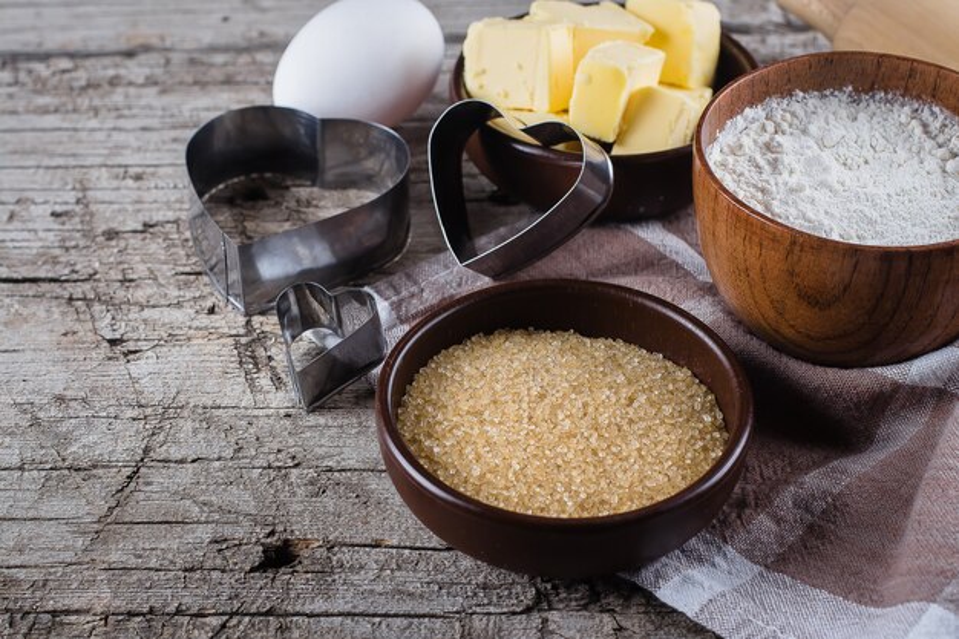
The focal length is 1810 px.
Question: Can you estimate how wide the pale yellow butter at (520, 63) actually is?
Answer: approximately 3.8 cm

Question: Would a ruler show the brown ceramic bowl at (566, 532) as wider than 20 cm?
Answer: no

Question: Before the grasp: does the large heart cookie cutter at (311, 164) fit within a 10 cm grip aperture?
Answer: yes

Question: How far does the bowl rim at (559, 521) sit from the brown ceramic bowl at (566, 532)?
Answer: approximately 0.3 cm

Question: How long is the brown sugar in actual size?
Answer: approximately 9.3 cm

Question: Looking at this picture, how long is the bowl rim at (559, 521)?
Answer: approximately 10.2 cm

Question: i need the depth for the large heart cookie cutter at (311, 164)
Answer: approximately 66.6 cm

